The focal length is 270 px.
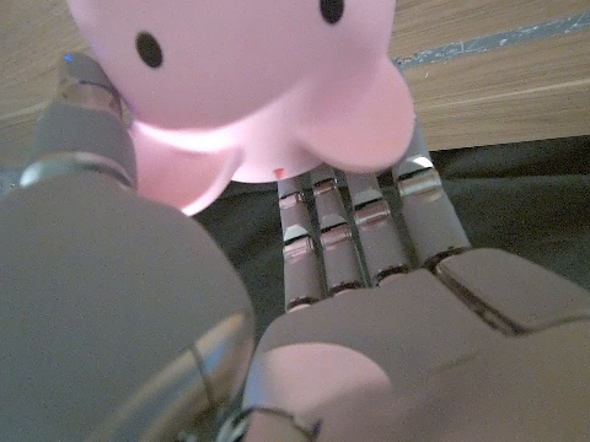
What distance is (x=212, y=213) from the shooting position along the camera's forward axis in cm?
66.2

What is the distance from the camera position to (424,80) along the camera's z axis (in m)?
0.268

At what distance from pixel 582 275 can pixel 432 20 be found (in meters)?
0.409

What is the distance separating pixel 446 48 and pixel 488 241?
12.36 inches

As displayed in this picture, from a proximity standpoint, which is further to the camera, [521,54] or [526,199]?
[526,199]

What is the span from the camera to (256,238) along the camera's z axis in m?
0.603

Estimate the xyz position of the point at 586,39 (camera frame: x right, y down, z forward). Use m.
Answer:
(0.230, -0.131, 0.210)

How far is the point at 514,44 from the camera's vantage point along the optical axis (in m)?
0.216

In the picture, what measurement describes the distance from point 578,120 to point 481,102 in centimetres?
15.8

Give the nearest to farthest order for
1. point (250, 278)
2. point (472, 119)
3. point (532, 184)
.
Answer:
point (472, 119), point (532, 184), point (250, 278)

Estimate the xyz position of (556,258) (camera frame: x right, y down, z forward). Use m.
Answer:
(0.383, 0.051, 0.384)

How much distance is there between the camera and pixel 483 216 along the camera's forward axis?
1.401ft

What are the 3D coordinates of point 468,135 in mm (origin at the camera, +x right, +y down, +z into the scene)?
(254, -114, 392)

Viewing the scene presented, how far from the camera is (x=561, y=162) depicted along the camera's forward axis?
39.3 cm

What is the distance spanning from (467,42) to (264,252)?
467 mm

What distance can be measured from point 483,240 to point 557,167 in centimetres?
13.9

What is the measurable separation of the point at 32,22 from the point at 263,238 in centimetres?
43.4

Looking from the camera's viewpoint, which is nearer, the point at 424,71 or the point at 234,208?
the point at 424,71

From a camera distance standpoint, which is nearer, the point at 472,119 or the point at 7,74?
the point at 7,74

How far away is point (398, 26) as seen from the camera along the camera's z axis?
204 millimetres

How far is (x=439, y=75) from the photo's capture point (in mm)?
260

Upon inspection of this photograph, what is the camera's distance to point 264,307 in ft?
1.907

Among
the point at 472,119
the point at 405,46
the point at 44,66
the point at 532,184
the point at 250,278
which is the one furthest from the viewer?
the point at 250,278
